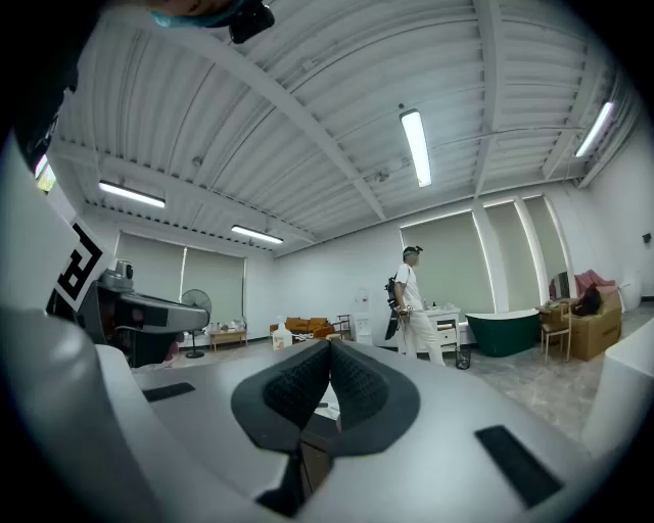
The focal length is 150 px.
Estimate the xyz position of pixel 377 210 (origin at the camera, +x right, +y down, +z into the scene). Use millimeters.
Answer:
(1030, -1098, 3072)

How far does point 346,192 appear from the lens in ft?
9.141

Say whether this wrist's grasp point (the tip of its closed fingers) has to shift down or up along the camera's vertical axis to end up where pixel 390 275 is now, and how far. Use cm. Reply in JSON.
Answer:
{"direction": "down", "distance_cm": 22.3}

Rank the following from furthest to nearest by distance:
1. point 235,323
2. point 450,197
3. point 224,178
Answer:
point 235,323
point 450,197
point 224,178

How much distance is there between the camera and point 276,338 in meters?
0.852

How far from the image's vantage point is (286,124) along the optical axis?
4.680 feet

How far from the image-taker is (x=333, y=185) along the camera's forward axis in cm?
257.2

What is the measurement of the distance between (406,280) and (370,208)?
2.098 m

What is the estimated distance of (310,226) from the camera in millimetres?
3990

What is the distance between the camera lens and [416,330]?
5.837 feet

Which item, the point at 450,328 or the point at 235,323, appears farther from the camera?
the point at 235,323

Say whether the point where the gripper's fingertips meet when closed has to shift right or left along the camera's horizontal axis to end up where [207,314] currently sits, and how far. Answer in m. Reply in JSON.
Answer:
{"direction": "left", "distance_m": 0.154}

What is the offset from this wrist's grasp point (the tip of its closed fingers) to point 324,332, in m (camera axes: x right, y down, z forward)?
(-0.090, 1.593, 3.370)

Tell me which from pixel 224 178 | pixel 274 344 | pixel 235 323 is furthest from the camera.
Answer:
pixel 235 323

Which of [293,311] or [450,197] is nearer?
[450,197]

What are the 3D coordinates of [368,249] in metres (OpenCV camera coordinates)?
(0.994, -0.334, 3.774)

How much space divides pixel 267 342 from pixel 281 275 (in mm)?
2292

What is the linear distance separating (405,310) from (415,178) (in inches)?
90.28

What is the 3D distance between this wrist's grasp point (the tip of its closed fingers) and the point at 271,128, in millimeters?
2252

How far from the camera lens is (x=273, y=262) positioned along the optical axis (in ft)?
18.257

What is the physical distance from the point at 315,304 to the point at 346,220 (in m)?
2.485

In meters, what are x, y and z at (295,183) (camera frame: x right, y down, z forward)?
(-0.563, -1.376, 2.457)

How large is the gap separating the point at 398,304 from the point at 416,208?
7.668ft

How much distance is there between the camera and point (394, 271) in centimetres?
332.1

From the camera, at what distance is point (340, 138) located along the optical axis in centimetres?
166.8

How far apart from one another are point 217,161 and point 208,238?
3.057 m

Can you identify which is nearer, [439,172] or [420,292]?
[439,172]
